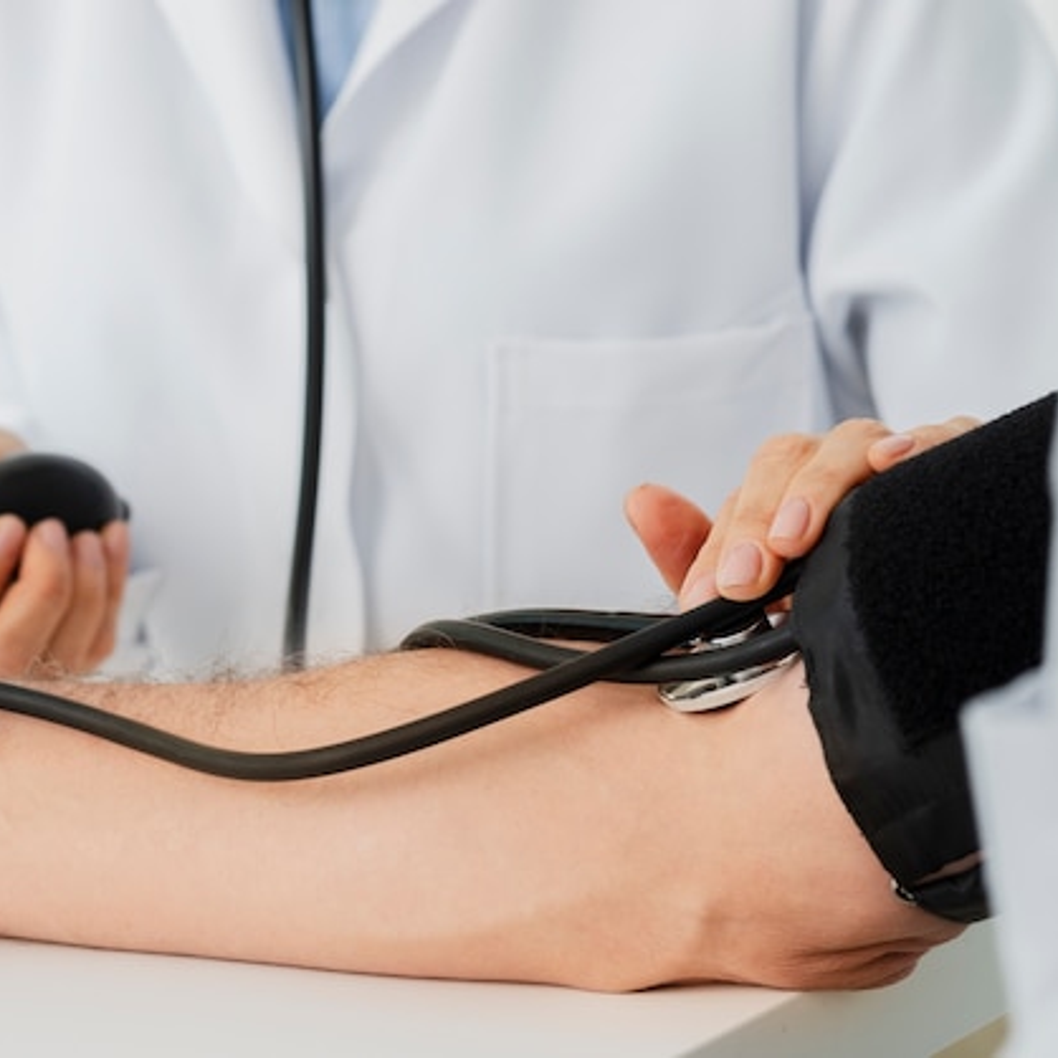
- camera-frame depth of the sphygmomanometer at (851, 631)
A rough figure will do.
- ~81 cm
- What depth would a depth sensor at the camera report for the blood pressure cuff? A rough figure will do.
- ~80 cm
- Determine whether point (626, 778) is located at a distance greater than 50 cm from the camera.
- Yes
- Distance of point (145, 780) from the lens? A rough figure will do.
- ~95 cm
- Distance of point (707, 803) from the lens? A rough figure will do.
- ~88 cm
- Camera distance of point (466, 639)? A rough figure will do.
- ~95 cm
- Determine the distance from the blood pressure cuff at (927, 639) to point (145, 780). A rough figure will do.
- ~27 cm
